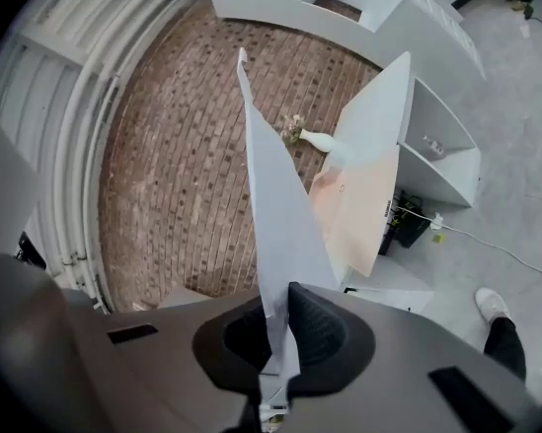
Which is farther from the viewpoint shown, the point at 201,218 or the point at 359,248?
the point at 201,218

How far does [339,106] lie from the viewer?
0.90 meters

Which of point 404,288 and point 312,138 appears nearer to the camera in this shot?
point 404,288

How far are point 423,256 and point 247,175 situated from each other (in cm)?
131.4

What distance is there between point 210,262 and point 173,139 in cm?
99.1

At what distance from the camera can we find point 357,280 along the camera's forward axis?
1.659ft

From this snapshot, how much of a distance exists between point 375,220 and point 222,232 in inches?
39.13

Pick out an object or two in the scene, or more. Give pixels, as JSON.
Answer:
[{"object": "paper", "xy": [271, 193]}]

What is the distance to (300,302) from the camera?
9.1 cm

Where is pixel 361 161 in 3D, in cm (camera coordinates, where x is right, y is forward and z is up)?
(34.5, 48.7, 21.3)

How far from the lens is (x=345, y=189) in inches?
22.15

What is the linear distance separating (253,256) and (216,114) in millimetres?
1086

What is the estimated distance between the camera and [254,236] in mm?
1100

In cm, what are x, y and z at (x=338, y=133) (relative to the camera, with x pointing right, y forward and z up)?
(43.5, 84.0, 55.0)

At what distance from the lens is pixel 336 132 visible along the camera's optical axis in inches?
34.71

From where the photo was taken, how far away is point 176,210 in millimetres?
1064

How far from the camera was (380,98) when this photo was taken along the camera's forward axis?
1.348 ft

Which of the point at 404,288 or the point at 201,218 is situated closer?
the point at 404,288
